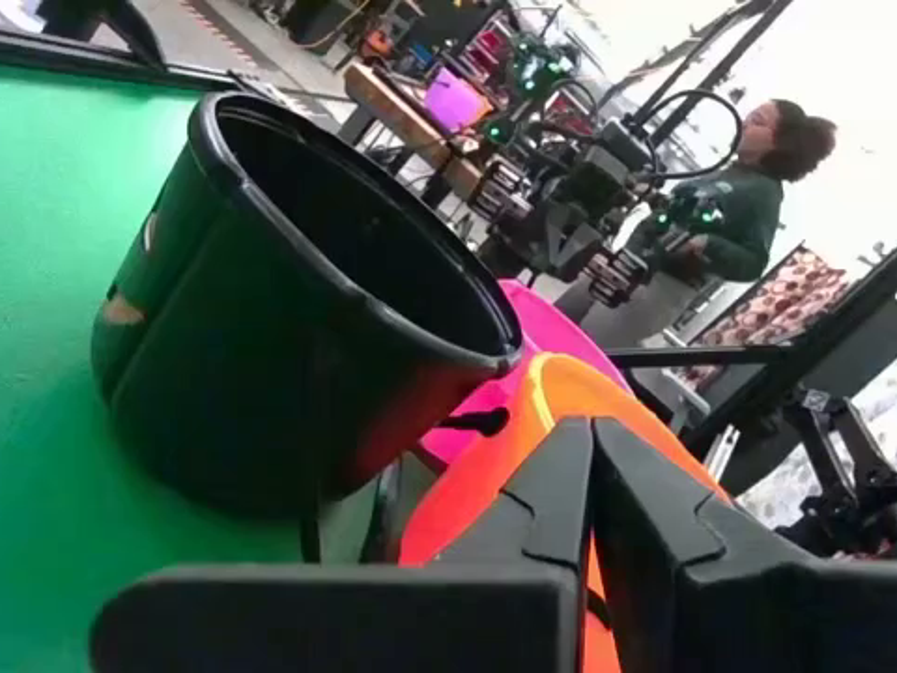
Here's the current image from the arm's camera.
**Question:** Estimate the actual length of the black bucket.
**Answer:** 20 centimeters

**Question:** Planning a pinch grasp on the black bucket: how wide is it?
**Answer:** 14 centimeters

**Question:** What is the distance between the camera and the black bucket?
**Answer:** 22 centimeters

